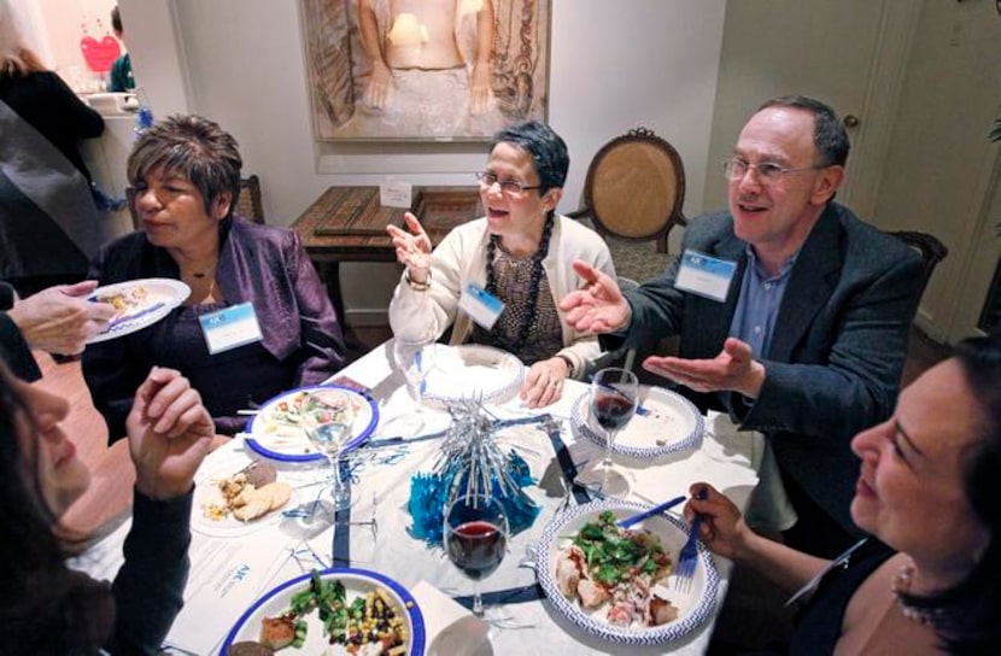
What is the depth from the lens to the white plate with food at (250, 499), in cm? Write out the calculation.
Opposite edges: (197, 526), (281, 479)
Physical size across the view ≈ 18.6 cm
Size in pixels = √((281 - 197)² + (526 - 479)²) = 96 px
Focal length ≈ 600 px
Depth = focal length · physical size / size in pixels = 600 · 18.6 / 96 = 116.2 cm
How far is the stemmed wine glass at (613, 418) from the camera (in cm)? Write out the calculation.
Opposite edges: (615, 367), (604, 493)
Physical size across the view ≈ 26.2 cm
Size in pixels = √((615 - 604)² + (493 - 367)²) = 126 px
Depth = focal length · physical size / size in pixels = 600 · 26.2 / 126 = 124.8 cm
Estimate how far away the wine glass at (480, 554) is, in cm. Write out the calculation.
Opposite edges: (477, 493), (477, 614)
Physical size across the view ≈ 18.7 cm
Size in pixels = 614 - 493 = 121 px
Depth = focal length · physical size / size in pixels = 600 · 18.7 / 121 = 92.7 cm
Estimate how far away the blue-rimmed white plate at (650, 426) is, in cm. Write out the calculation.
Opposite edges: (571, 428), (705, 420)
Physical size across the view ≈ 31.7 cm
Size in pixels = √((705 - 571)² + (428 - 420)²) = 134 px
Depth = focal length · physical size / size in pixels = 600 · 31.7 / 134 = 141.9 cm
